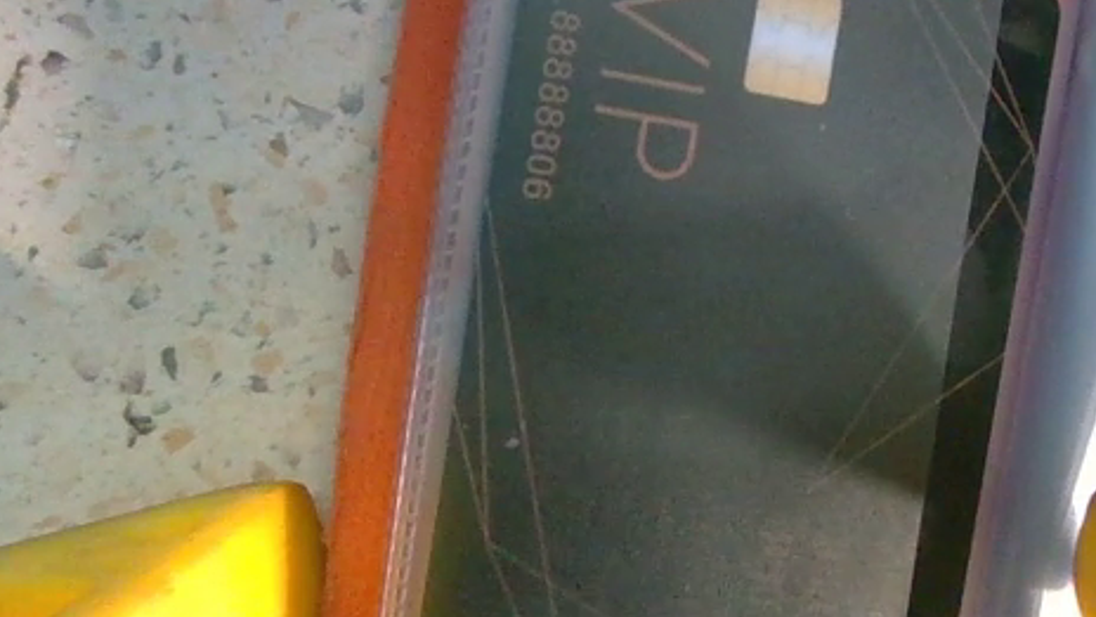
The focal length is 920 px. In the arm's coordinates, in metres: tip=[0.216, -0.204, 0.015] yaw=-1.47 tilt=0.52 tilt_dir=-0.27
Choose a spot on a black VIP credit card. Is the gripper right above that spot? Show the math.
Black VIP credit card: at (728, 343)
Where the gripper would land: (692, 537)
Error right in the image ≈ 0.002 m
Error up in the image ≈ 0.021 m
Image right, in the arm's axes = (cos(yaw), sin(yaw)) = (cos(-1.47), sin(-1.47)) = (0.101, -0.995)
Image up, in the arm's axes = (-sin(yaw), cos(yaw)) = (0.995, 0.101)
Move = error right * image right + error up * image up = 0.002 * (0.101, -0.995) + 0.021 * (0.995, 0.101) = (0.021, 0.000) m
New position = tip + move = (0.216, -0.204) + (0.021, 0.000) = (0.237, -0.204) m
Length of the move = sqrt(0.021^2 + 0.000^2) = 0.021 m
Lined up (within 0.02 m)? 0.021 >= 0.02, so no
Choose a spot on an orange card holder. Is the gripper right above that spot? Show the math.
Orange card holder: at (379, 343)
Where the gripper would land: (692, 537)
Error right in the image ≈ -0.031 m
Error up in the image ≈ 0.020 m
Image right, in the arm's axes = (cos(yaw), sin(yaw)) = (cos(-1.47), sin(-1.47)) = (0.101, -0.995)
Image up, in the arm's axes = (-sin(yaw), cos(yaw)) = (0.995, 0.101)
Move = error right * image right + error up * image up = -0.031 * (0.101, -0.995) + 0.020 * (0.995, 0.101) = (0.017, 0.033) m
New position = tip + move = (0.216, -0.204) + (0.017, 0.033) = (0.233, -0.171) m
Length of the move = sqrt(0.017^2 + 0.033^2) = 0.037 m
Lined up (within 0.02 m)? 0.037 >= 0.02, so no
